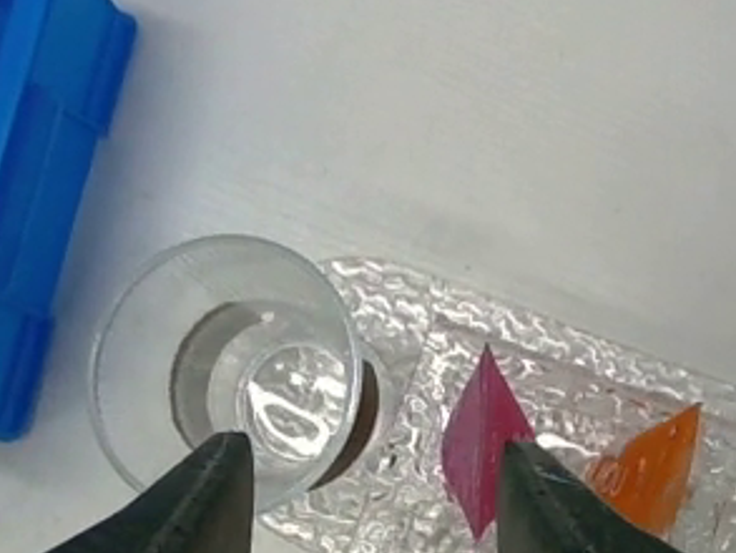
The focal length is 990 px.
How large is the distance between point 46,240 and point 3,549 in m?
0.13

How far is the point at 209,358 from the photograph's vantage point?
0.35 m

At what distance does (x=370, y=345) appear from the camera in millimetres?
393

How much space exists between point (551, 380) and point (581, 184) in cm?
7.9

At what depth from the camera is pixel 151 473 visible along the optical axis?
11.63 inches

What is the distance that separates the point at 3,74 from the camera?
350mm

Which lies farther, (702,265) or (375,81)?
(375,81)

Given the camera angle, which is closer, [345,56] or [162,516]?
[162,516]

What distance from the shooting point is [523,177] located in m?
0.40

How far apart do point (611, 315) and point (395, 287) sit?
0.09 m

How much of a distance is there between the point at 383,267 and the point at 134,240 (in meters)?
0.11

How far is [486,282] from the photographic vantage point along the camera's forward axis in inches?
15.38

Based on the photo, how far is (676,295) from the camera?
0.38 metres

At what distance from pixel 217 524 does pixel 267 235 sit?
0.30 meters

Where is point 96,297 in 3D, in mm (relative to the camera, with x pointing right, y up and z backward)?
(-114, -9, -419)

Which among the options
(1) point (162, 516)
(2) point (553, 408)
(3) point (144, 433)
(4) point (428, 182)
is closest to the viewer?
(1) point (162, 516)

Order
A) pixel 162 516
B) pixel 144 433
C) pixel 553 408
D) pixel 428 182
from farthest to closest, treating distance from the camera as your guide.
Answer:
1. pixel 428 182
2. pixel 553 408
3. pixel 144 433
4. pixel 162 516

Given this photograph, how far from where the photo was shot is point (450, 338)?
0.39 metres

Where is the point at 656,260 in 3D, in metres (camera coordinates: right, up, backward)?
(0.112, 0.006, -0.381)

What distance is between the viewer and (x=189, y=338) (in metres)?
0.33

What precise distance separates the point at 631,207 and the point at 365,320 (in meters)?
0.11

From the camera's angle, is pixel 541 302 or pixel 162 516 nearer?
pixel 162 516

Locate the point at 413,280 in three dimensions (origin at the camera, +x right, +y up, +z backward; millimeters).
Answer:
(18, -2, -396)
